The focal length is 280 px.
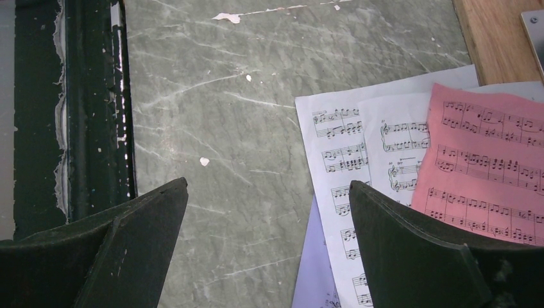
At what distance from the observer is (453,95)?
30.4 centimetres

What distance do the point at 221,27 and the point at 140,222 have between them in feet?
0.949

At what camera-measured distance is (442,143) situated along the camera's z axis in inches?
11.45

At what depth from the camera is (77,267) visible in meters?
0.069

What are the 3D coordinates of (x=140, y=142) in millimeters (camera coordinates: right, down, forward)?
(-147, -11, 299)

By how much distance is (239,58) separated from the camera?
322 mm

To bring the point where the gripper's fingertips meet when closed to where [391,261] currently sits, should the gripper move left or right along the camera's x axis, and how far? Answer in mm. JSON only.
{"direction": "right", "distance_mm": 45}

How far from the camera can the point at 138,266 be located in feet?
0.324

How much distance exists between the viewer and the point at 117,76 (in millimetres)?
314

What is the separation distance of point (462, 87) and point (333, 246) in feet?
0.745

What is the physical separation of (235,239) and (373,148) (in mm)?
172

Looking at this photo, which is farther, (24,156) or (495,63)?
(495,63)

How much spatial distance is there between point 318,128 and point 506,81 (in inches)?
8.63

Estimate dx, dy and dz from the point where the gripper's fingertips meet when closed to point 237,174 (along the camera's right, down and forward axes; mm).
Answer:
(-36, 5, 145)

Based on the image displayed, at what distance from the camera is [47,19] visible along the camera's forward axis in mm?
321

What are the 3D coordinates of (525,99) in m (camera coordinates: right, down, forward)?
(0.268, -0.058, 0.298)

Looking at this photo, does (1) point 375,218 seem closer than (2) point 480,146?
Yes

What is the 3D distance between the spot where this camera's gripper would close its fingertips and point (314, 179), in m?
0.150

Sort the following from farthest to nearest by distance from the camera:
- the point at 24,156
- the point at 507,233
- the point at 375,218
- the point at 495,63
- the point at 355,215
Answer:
the point at 495,63, the point at 24,156, the point at 507,233, the point at 355,215, the point at 375,218

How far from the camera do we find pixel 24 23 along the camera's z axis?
320 millimetres

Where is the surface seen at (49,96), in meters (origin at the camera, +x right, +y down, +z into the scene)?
(-0.249, -0.062, 0.302)

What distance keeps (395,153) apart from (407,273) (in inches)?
9.11

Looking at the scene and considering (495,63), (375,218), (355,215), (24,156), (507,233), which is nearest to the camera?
(375,218)

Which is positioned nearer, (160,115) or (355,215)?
(355,215)

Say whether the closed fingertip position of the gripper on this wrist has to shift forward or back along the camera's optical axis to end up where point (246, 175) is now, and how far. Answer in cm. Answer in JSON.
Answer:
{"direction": "forward", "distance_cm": 14.5}

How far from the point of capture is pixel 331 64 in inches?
12.72

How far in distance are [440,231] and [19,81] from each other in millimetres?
414
